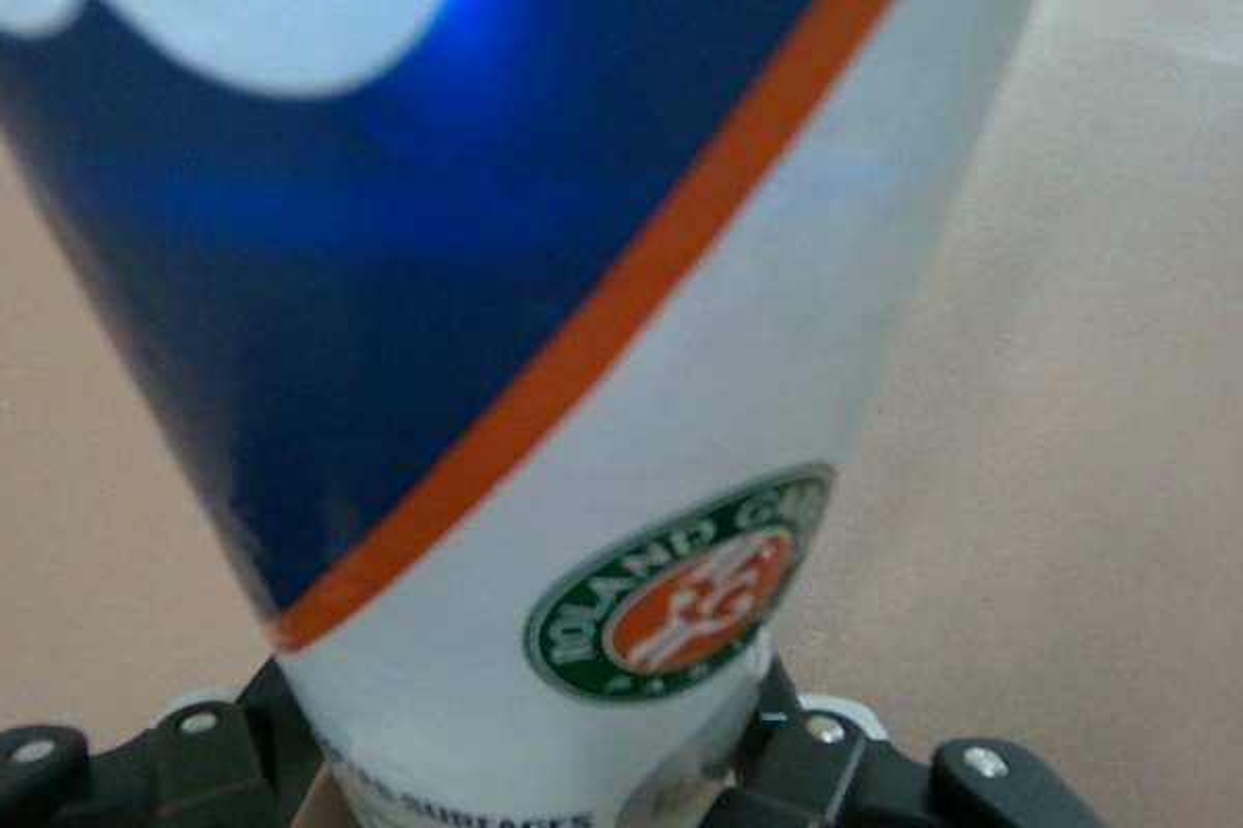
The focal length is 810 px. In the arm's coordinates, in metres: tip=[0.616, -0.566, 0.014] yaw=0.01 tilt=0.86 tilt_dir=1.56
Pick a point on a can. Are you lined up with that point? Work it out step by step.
Can: pixel (494, 208)
Where the gripper would land, going straight down: (538, 701)
Offset right in the picture ≈ 0.002 m
Offset up in the picture ≈ -0.017 m, after correcting for the viewing angle (in raw pixels, the point is above the landing spot)
Picture right, in the arm's axes = (cos(yaw), sin(yaw)) = (cos(0.01), sin(0.01)) = (1.000, 0.010)
Picture up, in the arm's axes = (-sin(yaw), cos(yaw)) = (-0.010, 1.000)
Move = offset right × picture right + offset up × picture up = 0.002 × (1.000, 0.010) + (-0.017) × (-0.010, 1.000) = (0.002, -0.017) m
New position = tip + move = (0.616, -0.566) + (0.002, -0.017) = (0.618, -0.583) m
Length of the move = √(0.002² + (-0.017)²) = 0.017 m
Lined up (within 0.02 m)? 0.017 < 0.02, so yes
